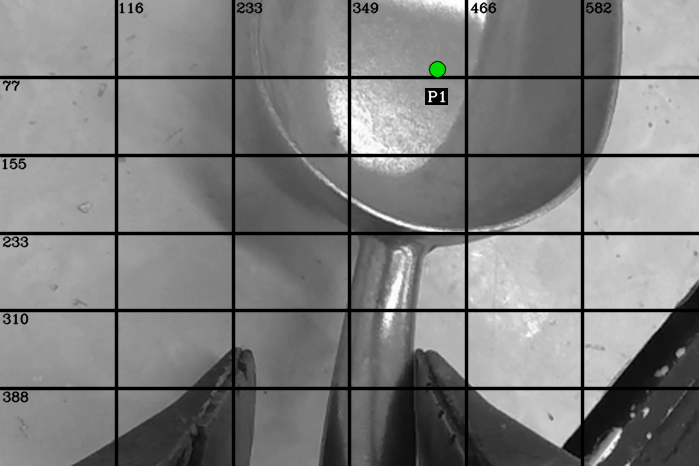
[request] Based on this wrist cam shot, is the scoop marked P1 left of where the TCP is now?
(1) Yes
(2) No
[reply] 2
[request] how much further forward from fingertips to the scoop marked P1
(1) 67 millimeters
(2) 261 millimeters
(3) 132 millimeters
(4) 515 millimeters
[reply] 1
